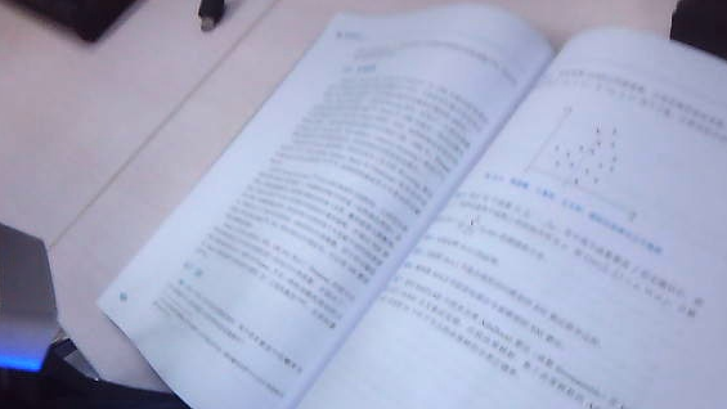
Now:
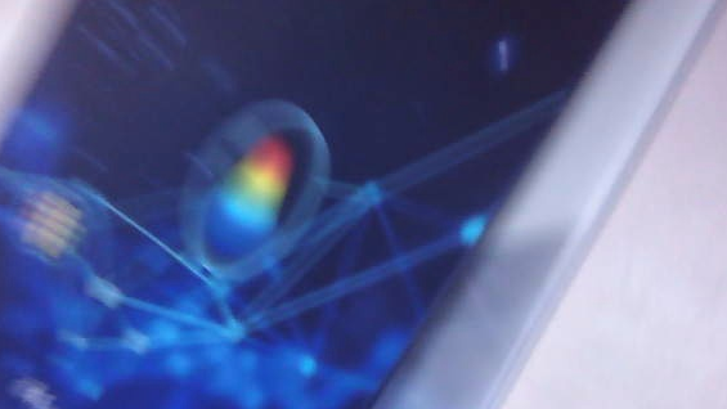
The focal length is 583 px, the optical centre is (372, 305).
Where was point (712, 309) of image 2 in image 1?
out of view
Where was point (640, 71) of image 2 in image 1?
out of view
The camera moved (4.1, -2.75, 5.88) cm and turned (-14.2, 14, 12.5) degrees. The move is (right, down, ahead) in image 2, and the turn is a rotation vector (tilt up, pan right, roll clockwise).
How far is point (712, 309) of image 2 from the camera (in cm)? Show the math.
In image 1: out of view, so can't triangulate
Depth ≈ 16.5 cm
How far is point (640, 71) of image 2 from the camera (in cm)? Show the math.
In image 1: out of view, so can't triangulate
Depth ≈ 17.0 cm
